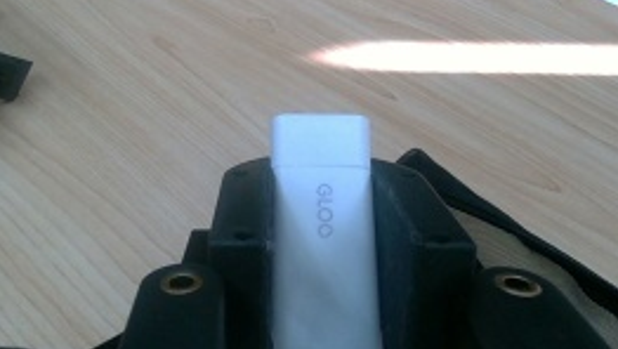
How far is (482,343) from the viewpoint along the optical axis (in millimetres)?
68

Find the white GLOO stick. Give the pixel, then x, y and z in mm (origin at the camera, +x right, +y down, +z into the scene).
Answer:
(319, 288), at (2, 21, 93)

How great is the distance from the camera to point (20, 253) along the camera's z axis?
0.718ft

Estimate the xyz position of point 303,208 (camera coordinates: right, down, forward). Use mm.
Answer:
(-1, 7, 100)

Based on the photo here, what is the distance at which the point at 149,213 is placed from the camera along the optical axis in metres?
0.24

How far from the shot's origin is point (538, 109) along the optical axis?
305 mm

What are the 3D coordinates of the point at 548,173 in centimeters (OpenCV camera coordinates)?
(12.3, -0.1, 27.6)

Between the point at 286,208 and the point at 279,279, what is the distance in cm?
1.4

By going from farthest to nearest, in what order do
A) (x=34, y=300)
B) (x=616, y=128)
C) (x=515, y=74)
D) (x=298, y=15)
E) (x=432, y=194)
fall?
1. (x=298, y=15)
2. (x=515, y=74)
3. (x=616, y=128)
4. (x=34, y=300)
5. (x=432, y=194)

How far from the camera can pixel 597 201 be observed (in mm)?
267

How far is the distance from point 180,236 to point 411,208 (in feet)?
0.54

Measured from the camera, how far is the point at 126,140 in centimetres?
26.5

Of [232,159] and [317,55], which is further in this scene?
[317,55]

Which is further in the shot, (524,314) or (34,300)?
(34,300)

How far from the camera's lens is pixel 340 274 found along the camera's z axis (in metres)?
0.09

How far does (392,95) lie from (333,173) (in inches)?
8.12

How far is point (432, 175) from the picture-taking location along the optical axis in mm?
182

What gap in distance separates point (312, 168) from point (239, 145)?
16.8 cm
